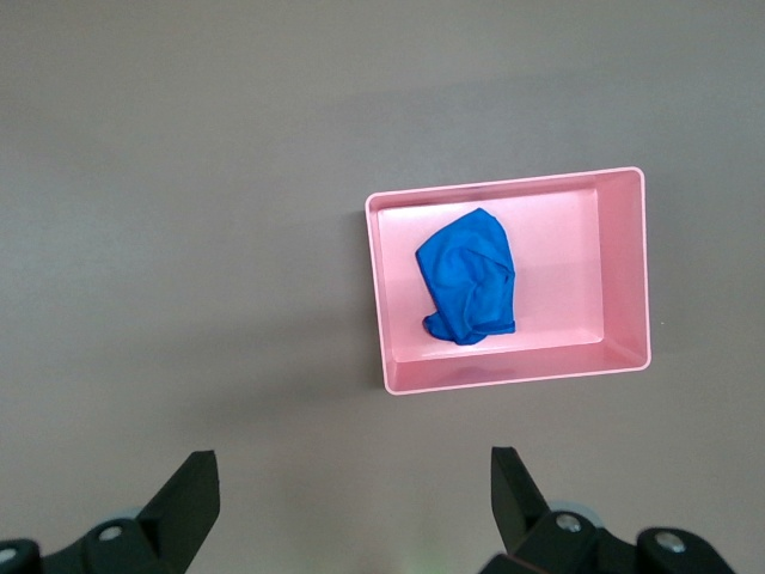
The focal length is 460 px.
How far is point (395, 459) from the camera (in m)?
0.668
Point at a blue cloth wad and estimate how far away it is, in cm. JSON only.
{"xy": [469, 278], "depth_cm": 61.7}
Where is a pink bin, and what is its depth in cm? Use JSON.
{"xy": [628, 275], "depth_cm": 56.8}
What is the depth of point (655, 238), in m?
0.624
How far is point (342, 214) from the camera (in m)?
0.627
